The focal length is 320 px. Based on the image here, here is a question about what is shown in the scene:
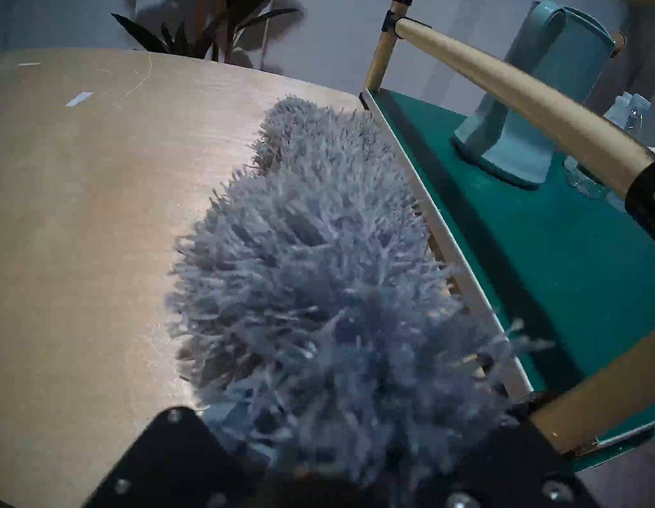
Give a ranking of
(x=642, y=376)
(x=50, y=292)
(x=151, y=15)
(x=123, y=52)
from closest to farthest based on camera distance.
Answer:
1. (x=642, y=376)
2. (x=50, y=292)
3. (x=123, y=52)
4. (x=151, y=15)

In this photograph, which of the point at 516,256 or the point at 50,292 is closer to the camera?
the point at 50,292

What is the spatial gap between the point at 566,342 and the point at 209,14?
1295 millimetres

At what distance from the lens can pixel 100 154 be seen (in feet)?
0.796

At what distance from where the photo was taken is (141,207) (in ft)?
0.690

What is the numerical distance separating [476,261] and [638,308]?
20.3cm

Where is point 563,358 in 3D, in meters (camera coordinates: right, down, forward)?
(0.146, 0.064, 0.170)

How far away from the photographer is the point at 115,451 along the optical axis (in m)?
0.107

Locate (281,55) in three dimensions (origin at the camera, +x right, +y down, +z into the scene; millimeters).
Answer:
(-212, -881, 1353)

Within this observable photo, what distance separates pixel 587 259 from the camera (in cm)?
28.6

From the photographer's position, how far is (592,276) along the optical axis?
26.2 cm

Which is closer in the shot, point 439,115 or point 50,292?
point 50,292

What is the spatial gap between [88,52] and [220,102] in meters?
0.295

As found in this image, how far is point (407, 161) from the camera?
0.334 m

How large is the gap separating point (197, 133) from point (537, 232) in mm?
354

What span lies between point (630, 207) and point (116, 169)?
0.326 meters

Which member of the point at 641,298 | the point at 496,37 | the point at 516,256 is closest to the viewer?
the point at 516,256

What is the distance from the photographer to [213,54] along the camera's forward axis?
1.066 meters

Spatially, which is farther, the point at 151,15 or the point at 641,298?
the point at 151,15

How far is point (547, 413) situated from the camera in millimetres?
140

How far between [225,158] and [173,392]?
213 millimetres

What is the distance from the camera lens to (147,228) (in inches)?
7.82

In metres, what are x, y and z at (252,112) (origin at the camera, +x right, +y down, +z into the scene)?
(-0.091, -0.170, 0.376)
